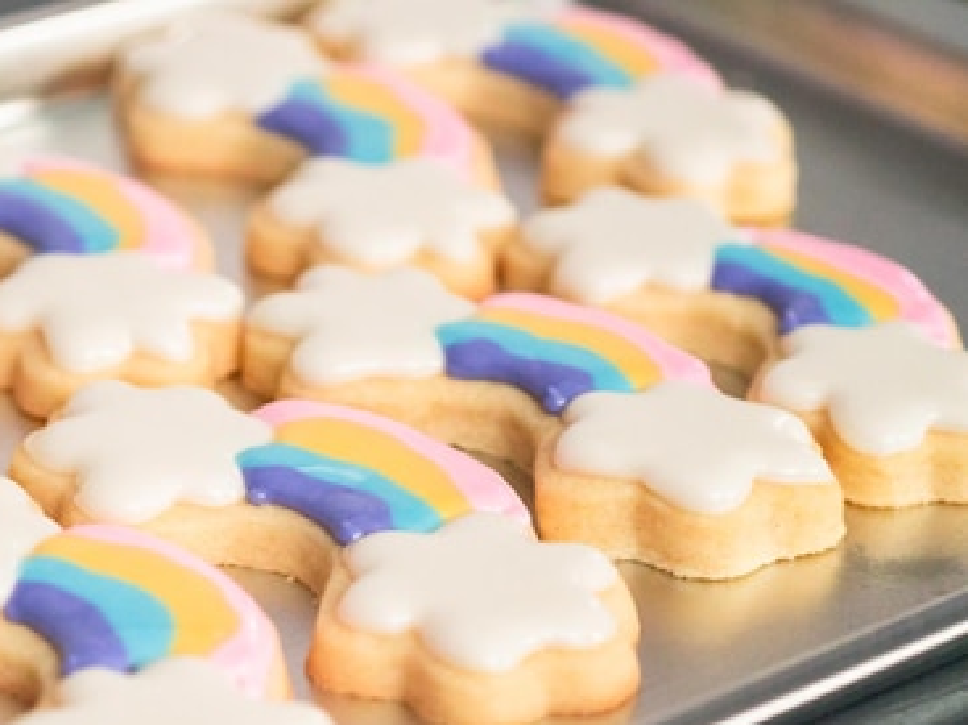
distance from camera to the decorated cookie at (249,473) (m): 0.623
